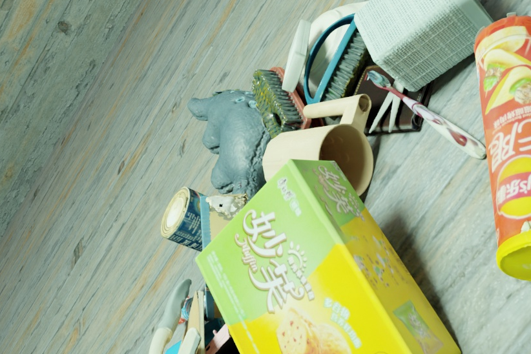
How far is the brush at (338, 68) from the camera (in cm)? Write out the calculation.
Opposite edges: (341, 18), (341, 98)
Physical size across the view ≈ 10.3 cm
Size in pixels = 98 - 18 = 80 px
Focal length ≈ 590 px
Distance from the camera = focal length * physical size / size in pixels = 590 * 10.3 / 80 = 76.0 cm
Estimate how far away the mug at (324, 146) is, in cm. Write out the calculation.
Opposite edges: (262, 157), (373, 157)
Physical size across the view ≈ 12.8 cm
Size in pixels = 373 - 262 = 111 px
Distance from the camera = focal length * physical size / size in pixels = 590 * 12.8 / 111 = 68.0 cm
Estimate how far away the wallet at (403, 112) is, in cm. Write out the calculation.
Opposite edges: (353, 93), (431, 93)
Physical size across the view ≈ 9.0 cm
Size in pixels = 431 - 353 = 78 px
Distance from the camera = focal length * physical size / size in pixels = 590 * 9.0 / 78 = 68.1 cm
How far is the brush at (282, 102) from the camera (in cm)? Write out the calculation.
Opposite edges: (260, 69), (292, 131)
Physical size across the view ≈ 9.5 cm
Size in pixels = sqrt((292 - 260)^2 + (131 - 69)^2) = 70 px
Distance from the camera = focal length * physical size / size in pixels = 590 * 9.5 / 70 = 80.1 cm
